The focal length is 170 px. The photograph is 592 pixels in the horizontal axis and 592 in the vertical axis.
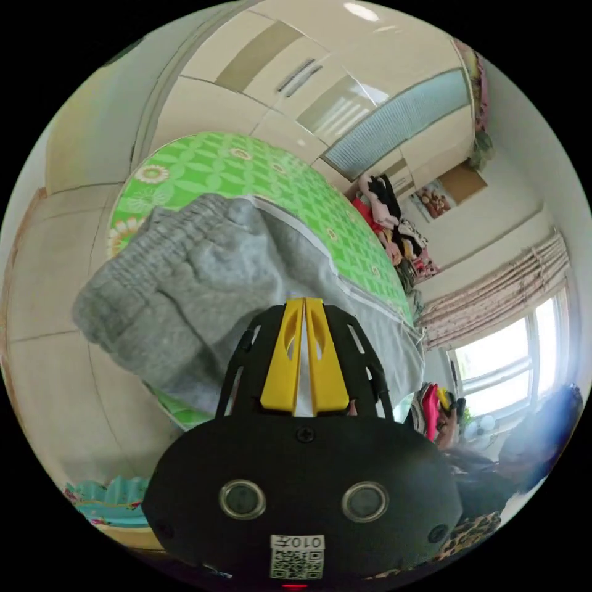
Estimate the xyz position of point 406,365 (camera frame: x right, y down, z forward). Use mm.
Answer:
(408, 237, 555)

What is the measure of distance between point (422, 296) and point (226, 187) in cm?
258.6

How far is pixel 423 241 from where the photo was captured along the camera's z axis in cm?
171.9

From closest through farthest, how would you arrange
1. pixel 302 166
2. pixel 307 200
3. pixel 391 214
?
pixel 307 200, pixel 302 166, pixel 391 214

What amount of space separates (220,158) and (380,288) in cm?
71.9

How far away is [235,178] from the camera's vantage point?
337mm

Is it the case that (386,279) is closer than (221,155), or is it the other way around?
(221,155)

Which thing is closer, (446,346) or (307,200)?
(307,200)

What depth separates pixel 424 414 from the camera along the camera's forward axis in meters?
1.039

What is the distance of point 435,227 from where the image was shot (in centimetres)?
187.3

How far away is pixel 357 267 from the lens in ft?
1.885

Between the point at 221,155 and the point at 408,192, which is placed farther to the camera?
the point at 408,192

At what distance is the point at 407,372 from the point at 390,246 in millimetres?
1735

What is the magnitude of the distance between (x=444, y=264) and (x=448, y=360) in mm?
1359

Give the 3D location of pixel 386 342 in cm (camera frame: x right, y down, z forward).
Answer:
(28.5, 12.9, 50.6)

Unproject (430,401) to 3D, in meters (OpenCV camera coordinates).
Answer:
(1.073, 0.806, 1.020)

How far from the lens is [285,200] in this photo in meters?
0.440

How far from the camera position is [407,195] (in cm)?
179.0

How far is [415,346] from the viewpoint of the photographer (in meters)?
0.639

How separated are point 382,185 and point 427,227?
1344 mm

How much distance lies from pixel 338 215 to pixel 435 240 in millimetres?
2221

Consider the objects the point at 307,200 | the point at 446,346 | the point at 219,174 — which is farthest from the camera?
the point at 446,346

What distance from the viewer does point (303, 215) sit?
0.469m
